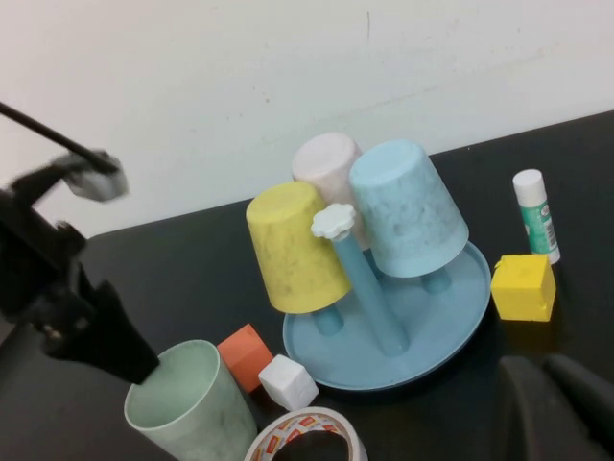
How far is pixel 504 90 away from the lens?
55.6cm

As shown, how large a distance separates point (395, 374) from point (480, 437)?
2.86 inches

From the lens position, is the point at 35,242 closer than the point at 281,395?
Yes

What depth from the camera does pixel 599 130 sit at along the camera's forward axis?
524mm

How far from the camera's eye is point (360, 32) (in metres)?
0.553

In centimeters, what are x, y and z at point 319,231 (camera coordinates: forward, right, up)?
(36.4, 1.3, 0.4)

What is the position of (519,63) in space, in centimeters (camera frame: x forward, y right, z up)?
(53.6, 20.2, 16.0)

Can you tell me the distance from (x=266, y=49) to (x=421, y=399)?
380mm

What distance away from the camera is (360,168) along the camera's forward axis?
1.283 feet

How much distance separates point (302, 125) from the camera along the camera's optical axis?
2.097ft

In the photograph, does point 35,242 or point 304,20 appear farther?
point 304,20

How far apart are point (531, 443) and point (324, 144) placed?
1.214ft

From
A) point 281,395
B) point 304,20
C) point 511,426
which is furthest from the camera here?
point 304,20

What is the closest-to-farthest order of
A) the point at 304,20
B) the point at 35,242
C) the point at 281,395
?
the point at 35,242, the point at 281,395, the point at 304,20

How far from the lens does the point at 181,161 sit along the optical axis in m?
0.722

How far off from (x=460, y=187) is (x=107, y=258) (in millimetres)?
461

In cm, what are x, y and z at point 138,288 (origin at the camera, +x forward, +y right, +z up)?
(66.8, -18.5, -5.9)

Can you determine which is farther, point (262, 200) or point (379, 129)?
point (379, 129)

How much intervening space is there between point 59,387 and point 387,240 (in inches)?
15.21

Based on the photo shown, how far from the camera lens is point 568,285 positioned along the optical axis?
1.342 ft

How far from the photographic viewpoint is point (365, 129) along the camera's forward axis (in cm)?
62.2

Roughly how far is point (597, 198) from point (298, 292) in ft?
0.825

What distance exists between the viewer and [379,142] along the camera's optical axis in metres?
0.628
